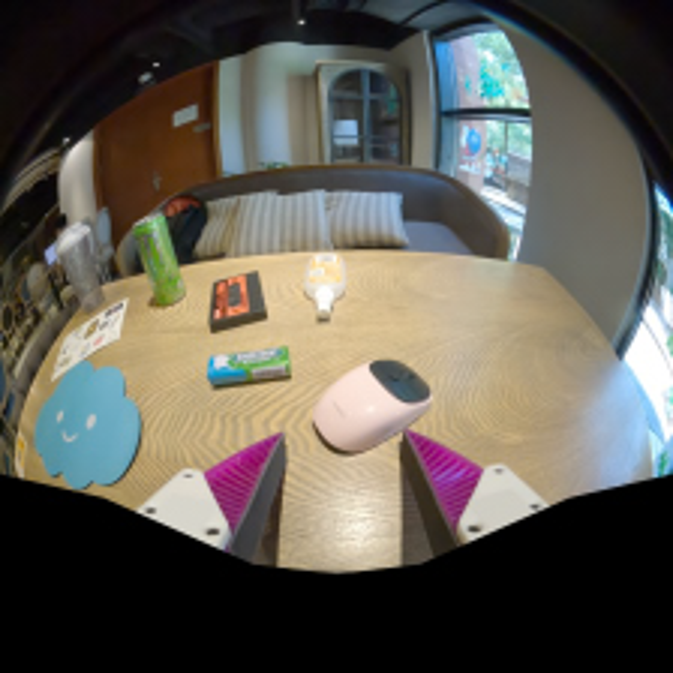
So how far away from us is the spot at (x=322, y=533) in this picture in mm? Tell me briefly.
144 mm.
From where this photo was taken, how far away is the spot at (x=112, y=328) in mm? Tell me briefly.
332 mm or so.
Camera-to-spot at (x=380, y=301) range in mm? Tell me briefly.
The spot at (x=380, y=301) sits about 351 mm away.
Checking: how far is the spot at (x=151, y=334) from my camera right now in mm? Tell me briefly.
Around 314 mm.
